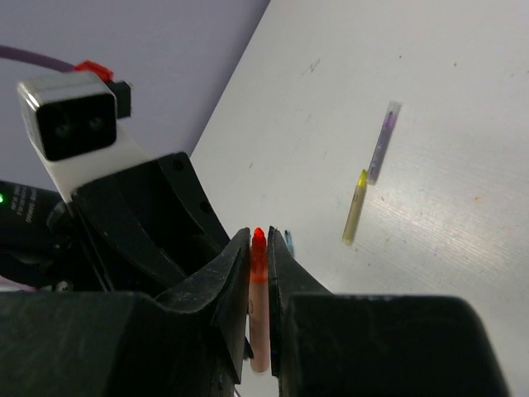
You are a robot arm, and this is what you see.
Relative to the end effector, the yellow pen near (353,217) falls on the right.
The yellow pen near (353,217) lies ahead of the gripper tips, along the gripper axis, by 18.3 cm.
